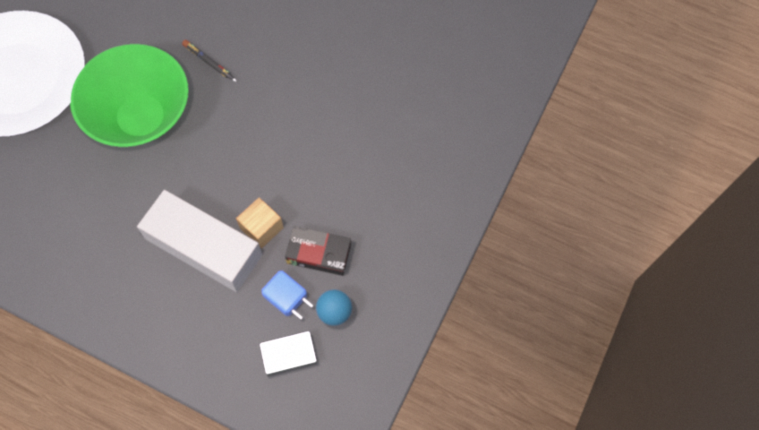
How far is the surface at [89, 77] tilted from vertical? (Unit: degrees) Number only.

34

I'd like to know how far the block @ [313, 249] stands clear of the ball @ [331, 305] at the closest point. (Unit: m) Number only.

0.026

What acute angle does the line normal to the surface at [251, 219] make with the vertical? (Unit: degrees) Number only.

0

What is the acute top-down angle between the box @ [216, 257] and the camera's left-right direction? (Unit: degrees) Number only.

30

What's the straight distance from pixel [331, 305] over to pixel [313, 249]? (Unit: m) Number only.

0.080

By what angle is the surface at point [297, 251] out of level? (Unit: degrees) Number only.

0

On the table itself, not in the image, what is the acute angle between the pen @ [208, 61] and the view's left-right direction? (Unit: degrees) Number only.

39

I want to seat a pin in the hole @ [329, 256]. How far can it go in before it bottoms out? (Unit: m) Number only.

0.004

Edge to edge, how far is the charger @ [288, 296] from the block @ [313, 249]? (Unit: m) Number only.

0.015

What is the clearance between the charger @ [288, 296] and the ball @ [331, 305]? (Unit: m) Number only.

0.006

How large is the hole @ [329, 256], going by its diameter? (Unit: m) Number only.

0.011

